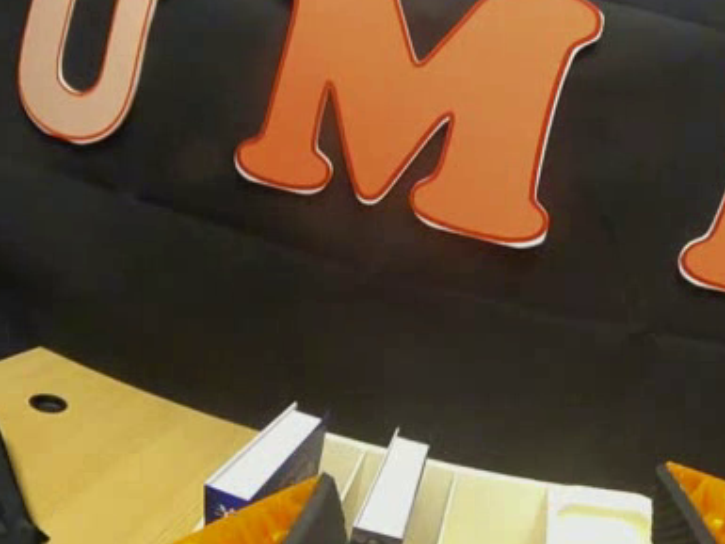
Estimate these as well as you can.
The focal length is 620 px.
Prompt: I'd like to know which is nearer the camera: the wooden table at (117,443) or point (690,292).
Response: point (690,292)

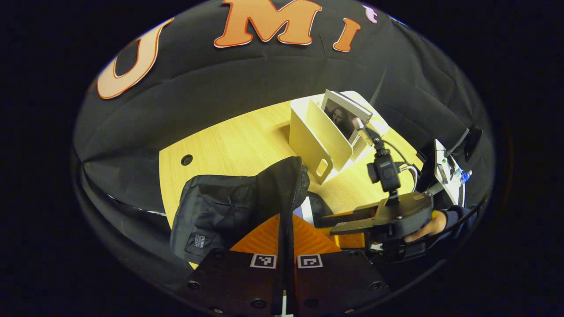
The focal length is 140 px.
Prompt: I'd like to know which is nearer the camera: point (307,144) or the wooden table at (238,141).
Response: point (307,144)

